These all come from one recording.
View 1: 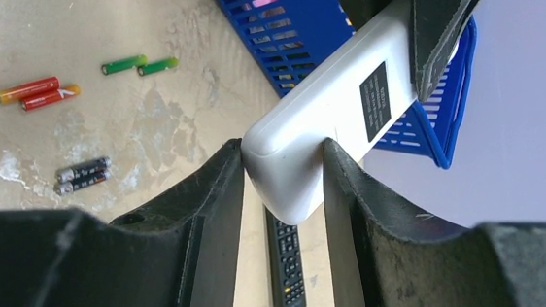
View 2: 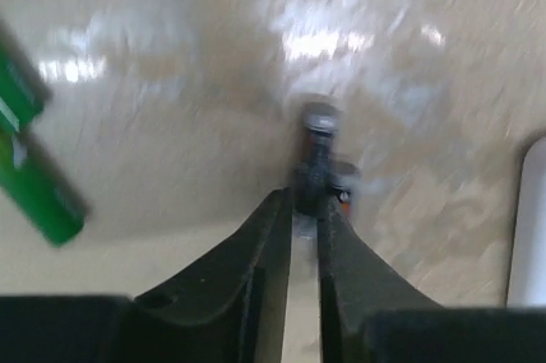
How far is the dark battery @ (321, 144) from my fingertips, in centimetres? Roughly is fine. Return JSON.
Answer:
{"estimate_cm": 2}
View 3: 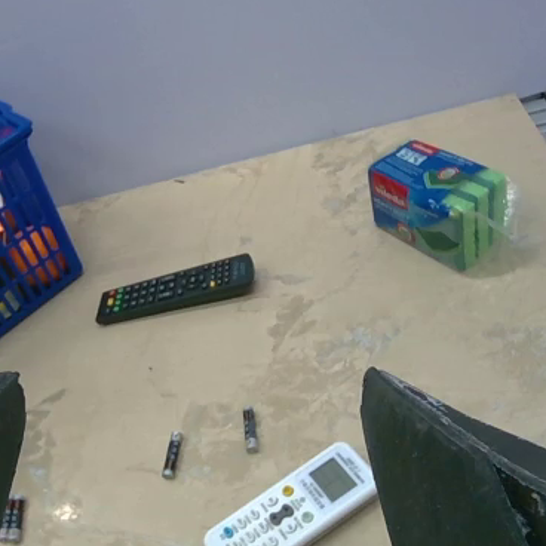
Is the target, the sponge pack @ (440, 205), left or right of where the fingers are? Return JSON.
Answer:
{"estimate": "right"}
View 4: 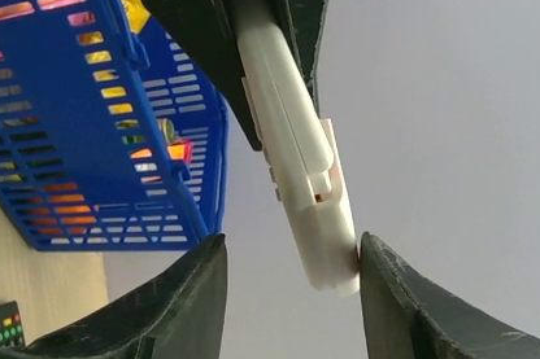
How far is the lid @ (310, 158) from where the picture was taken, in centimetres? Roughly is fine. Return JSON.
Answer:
{"estimate_cm": 13}
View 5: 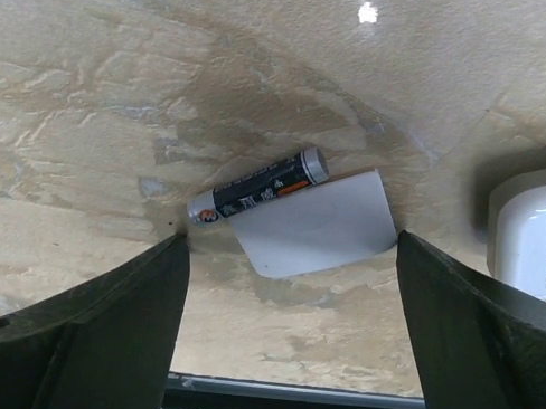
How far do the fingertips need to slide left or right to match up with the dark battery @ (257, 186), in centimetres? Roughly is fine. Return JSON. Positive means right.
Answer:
{"right_cm": -1}
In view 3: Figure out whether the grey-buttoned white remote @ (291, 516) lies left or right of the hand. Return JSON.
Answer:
{"estimate": "right"}
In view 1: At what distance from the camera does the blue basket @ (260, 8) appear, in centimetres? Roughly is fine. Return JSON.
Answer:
{"estimate_cm": 43}
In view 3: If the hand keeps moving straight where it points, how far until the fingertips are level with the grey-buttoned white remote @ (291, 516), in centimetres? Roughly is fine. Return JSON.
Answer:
{"estimate_cm": 7}
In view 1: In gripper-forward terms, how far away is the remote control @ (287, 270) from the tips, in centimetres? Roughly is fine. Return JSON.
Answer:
{"estimate_cm": 6}
